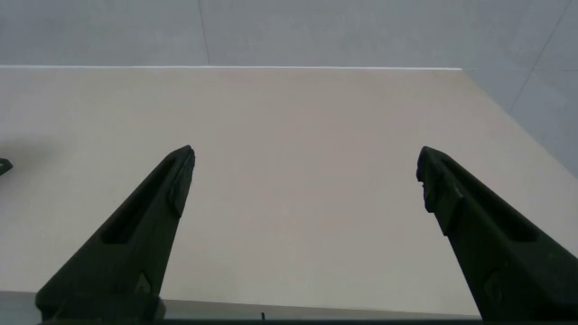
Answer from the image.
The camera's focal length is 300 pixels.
| pixel <120, 78> camera range (inches) | 24.7 |
| distance between pixel <480, 286> and pixel <120, 78> (inches) | 28.0 |
| farther of pixel <480, 286> and pixel <487, 73> | pixel <487, 73> |
| distant one of pixel <499, 60>, pixel <341, 269> | pixel <499, 60> |
